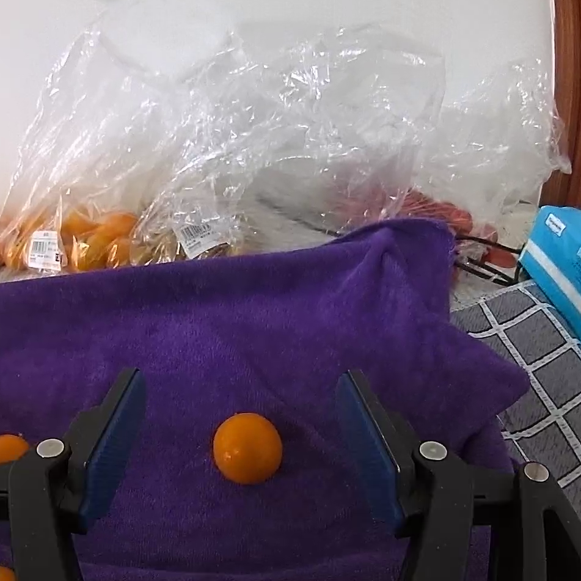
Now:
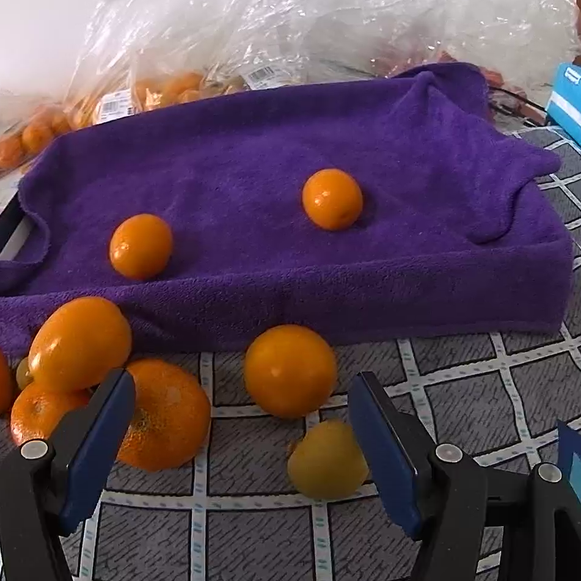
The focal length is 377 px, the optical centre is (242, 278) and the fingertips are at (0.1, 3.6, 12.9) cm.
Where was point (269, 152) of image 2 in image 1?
[192, 346]
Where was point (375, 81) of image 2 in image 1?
[323, 248]
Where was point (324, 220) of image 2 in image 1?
[234, 475]
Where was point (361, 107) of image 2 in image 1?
[304, 282]
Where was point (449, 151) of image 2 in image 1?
[401, 354]
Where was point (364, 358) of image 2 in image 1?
out of view
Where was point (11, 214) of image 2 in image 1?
out of view
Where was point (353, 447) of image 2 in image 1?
out of view
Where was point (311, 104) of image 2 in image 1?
[247, 278]
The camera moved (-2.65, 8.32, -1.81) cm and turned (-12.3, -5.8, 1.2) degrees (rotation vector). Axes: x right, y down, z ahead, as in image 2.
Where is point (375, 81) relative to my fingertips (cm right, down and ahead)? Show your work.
Match in image 1: (323, 248)
Lens distortion: too large to triangulate
Depth ≈ 26.1 cm
Right of the camera ≈ 10.8 cm
Down from the camera ≈ -16.0 cm
From the fingertips = (right, down, depth) - fingertips = (10.8, -16.0, 26.1) - (0.1, 3.6, 12.9) = (10.7, -19.6, 13.2) cm
Between the fingers? no
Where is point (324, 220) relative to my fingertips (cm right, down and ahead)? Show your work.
Match in image 1: (234, 475)
Lens distortion: too large to triangulate
Depth ≈ 18.6 cm
Right of the camera = (x - centre x) × depth / focal length = (324 - 242) × 18.6 / 377 = 4.0 cm
Down from the camera = (y - centre y) × depth / focal length = (220 - 278) × 18.6 / 377 = -2.9 cm
From the fingertips = (right, down, depth) - fingertips = (4.0, -2.9, 18.6) - (0.1, 3.6, 12.9) = (3.9, -6.5, 5.7) cm
Between the fingers? no
